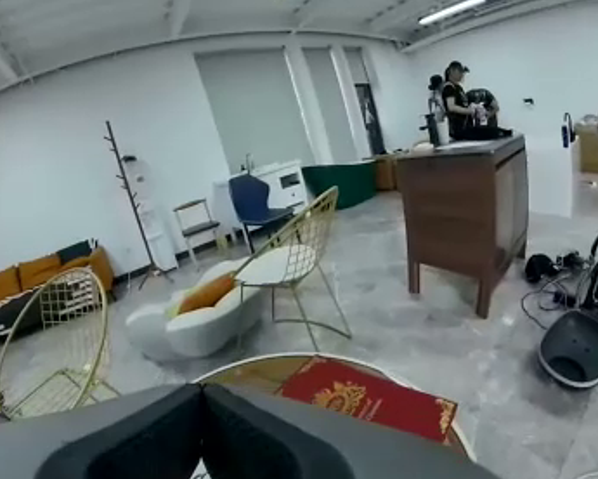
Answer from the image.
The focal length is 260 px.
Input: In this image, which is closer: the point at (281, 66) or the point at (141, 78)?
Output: The point at (141, 78)
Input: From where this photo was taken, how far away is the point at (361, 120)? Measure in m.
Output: 4.4 m
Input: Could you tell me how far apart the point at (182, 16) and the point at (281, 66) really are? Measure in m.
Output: 1.7 m
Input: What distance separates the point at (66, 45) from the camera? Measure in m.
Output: 1.7 m
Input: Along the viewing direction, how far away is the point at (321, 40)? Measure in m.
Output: 3.8 m
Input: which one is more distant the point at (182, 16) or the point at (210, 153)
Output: The point at (210, 153)
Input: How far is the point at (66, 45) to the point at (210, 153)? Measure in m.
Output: 2.1 m
